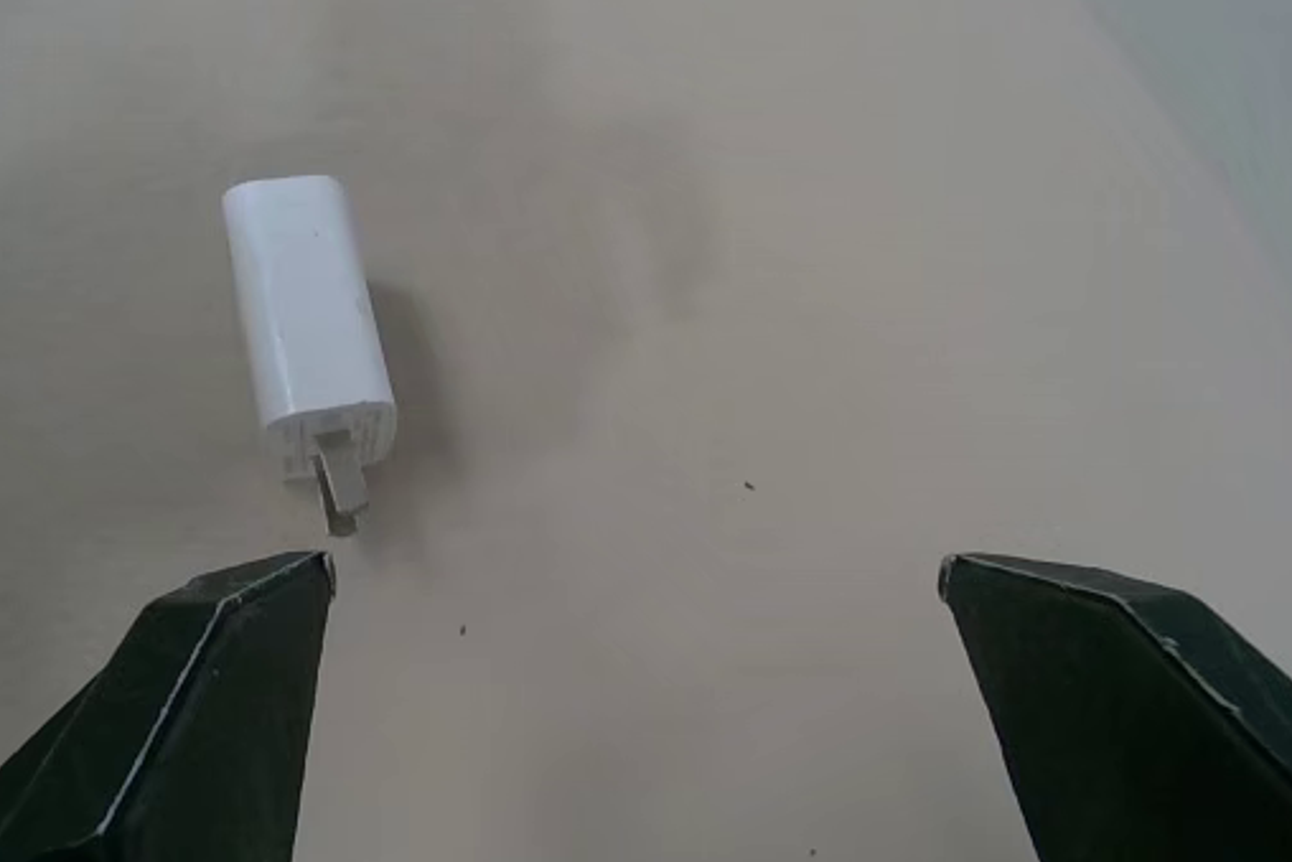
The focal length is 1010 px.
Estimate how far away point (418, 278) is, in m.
0.21
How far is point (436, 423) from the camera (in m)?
0.20
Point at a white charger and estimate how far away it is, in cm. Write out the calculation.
Pixel: (326, 405)
Edge pixels: (280, 178), (351, 532)
Size in the image = √((351 − 280)² + (532 − 178)²) = 361 px
Actual size ≈ 6.6 cm
Distance = focal length × actual size / size in the image = 1010 × 6.6 / 361 = 18.5 cm
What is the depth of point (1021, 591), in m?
0.09
